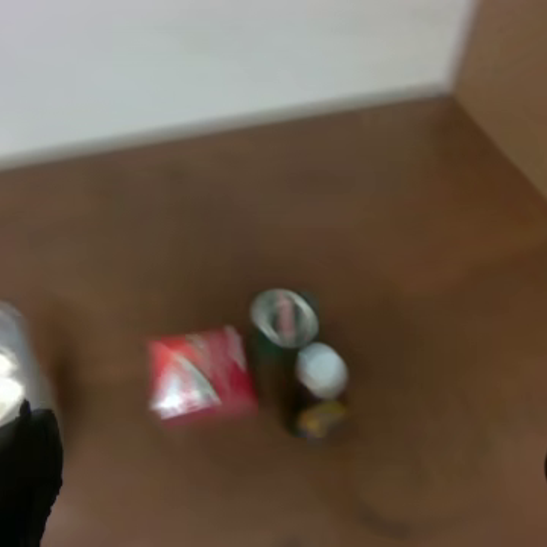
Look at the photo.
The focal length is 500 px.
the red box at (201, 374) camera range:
440 millimetres
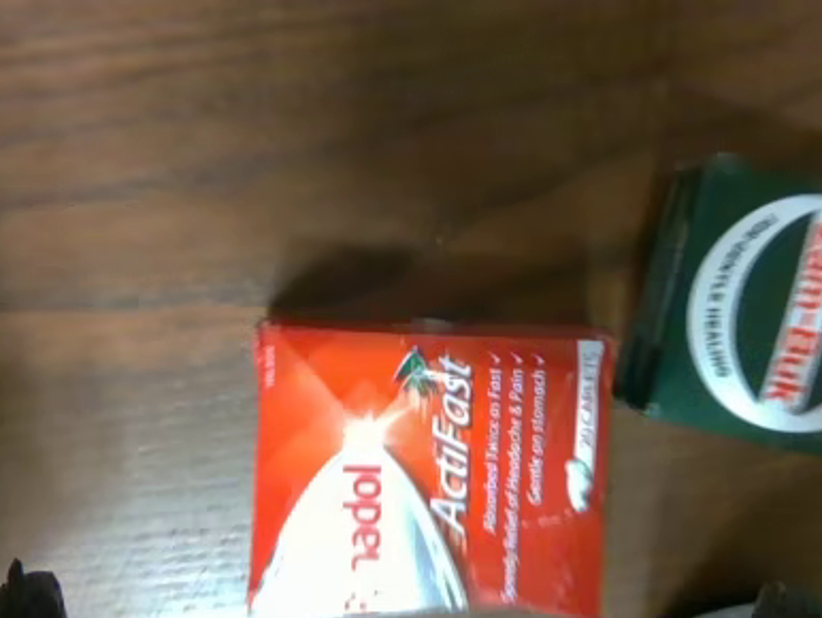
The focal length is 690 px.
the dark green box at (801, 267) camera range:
159 millimetres
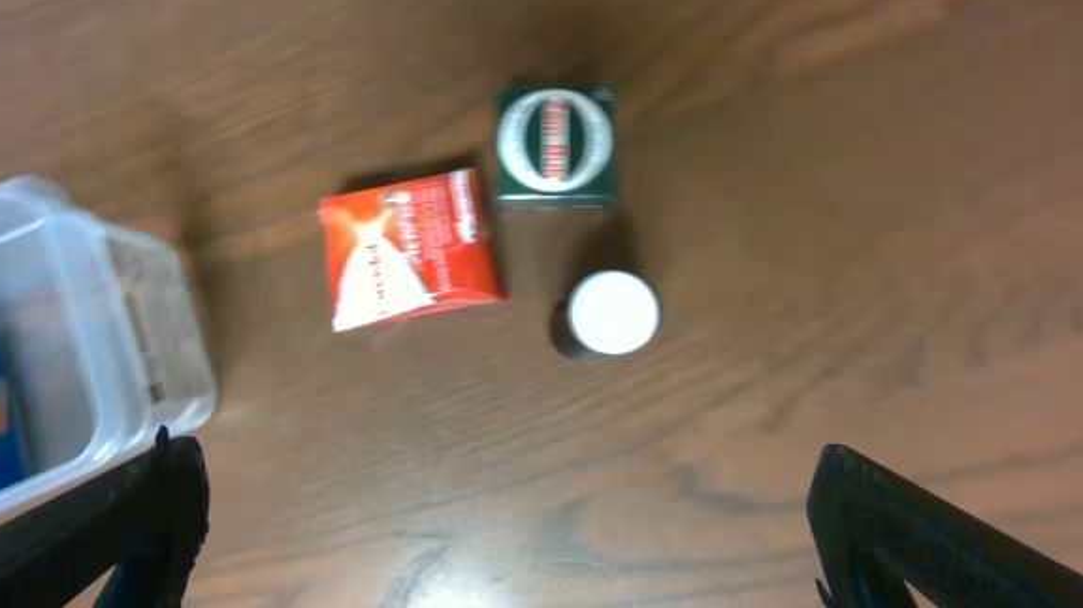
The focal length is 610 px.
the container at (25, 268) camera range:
344 millimetres
